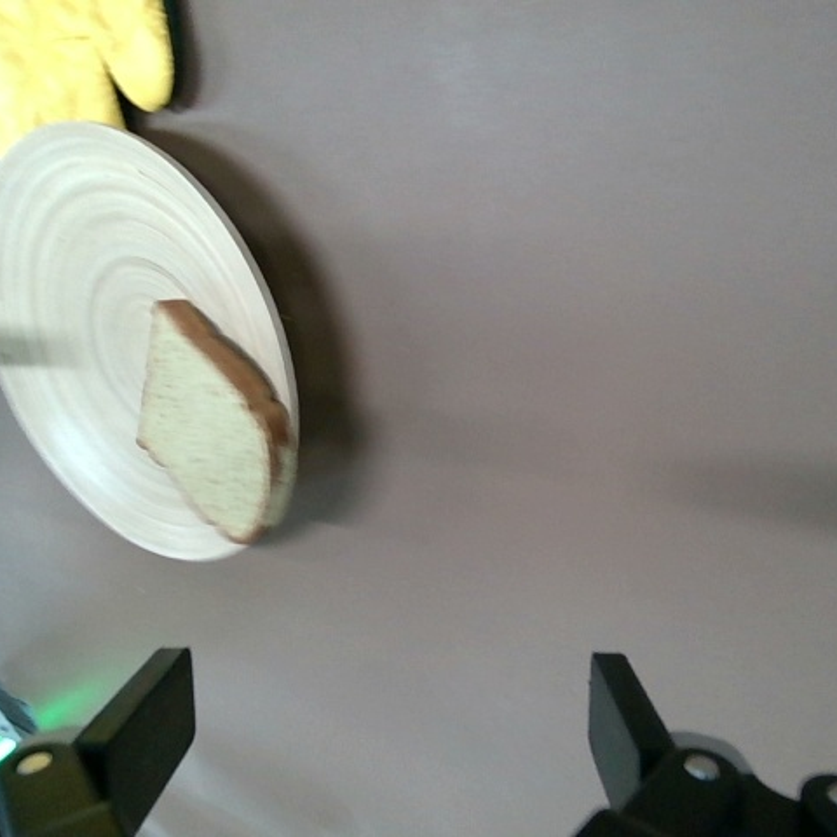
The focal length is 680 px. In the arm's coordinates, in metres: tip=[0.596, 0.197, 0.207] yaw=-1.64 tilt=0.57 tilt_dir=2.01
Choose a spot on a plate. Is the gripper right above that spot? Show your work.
Plate: at (98, 227)
Spot straight below the gripper: (620, 402)
Offset right in the picture ≈ -0.347 m
Offset up in the picture ≈ 0.073 m
Picture right, in the arm's axes = (cos(yaw), sin(yaw)) = (cos(-1.64), sin(-1.64)) = (-0.069, -0.998)
Picture up, in the arm's axes = (-sin(yaw), cos(yaw)) = (0.998, -0.069)
Move = offset right * picture right + offset up * picture up = -0.347 * (-0.069, -0.998) + 0.073 * (0.998, -0.069) = (0.097, 0.341) m
Goal = tip + move = (0.596, 0.197) + (0.097, 0.341) = (0.693, 0.538) m
Length of the move = sqrt(0.097^2 + 0.341^2) = 0.355 m
Lined up (within 0.02 m)? 0.355 >= 0.02, so no
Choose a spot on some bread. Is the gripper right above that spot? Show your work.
Bread: at (215, 426)
Spot straight below the gripper: (620, 402)
Offset right in the picture ≈ -0.235 m
Offset up in the picture ≈ -0.039 m
Picture right, in the arm's axes = (cos(yaw), sin(yaw)) = (cos(-1.64), sin(-1.64)) = (-0.069, -0.998)
Picture up, in the arm's axes = (-sin(yaw), cos(yaw)) = (0.998, -0.069)
Move = offset right * picture right + offset up * picture up = -0.235 * (-0.069, -0.998) + (-0.039) * (0.998, -0.069) = (-0.023, 0.237) m
Goal = tip + move = (0.596, 0.197) + (-0.023, 0.237) = (0.573, 0.434) m
Length of the move = sqrt((-0.023)^2 + 0.237^2) = 0.238 m
Lined up (within 0.02 m)? 0.238 >= 0.02, so no
